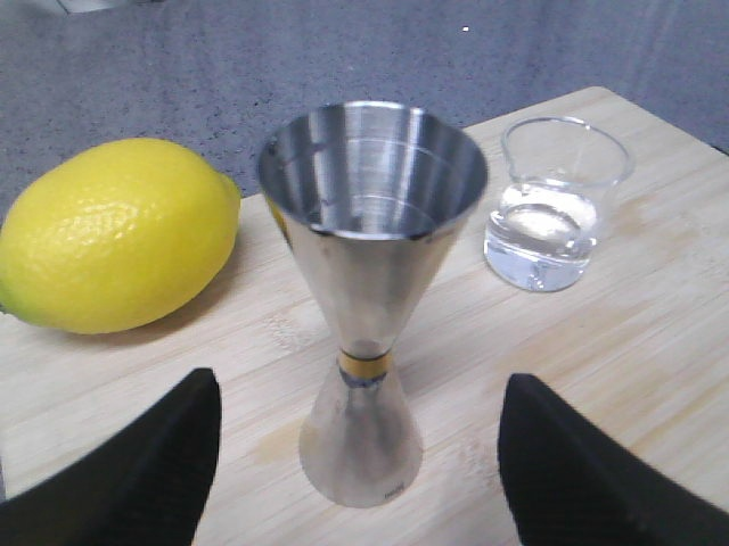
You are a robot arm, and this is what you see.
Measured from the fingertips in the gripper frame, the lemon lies 8 centimeters to the left, 1 centimeter up and 8 centimeters forward.
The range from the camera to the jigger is 14 centimeters.
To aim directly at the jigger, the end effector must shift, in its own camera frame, up.
